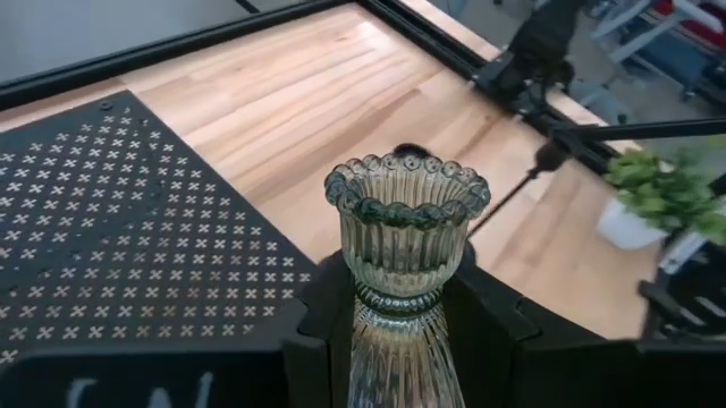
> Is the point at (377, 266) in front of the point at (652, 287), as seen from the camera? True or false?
true
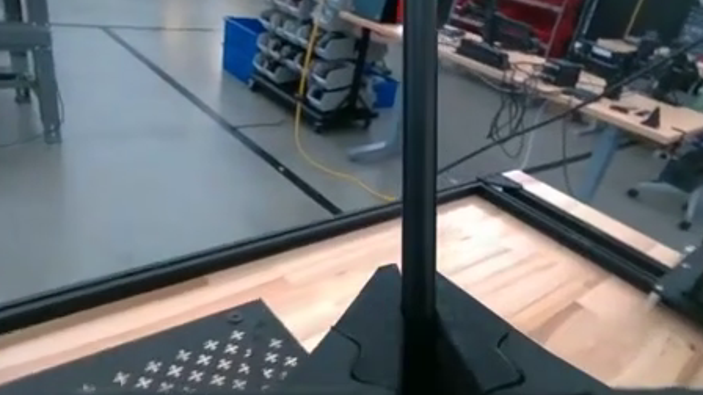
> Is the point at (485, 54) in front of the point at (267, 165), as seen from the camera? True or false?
true
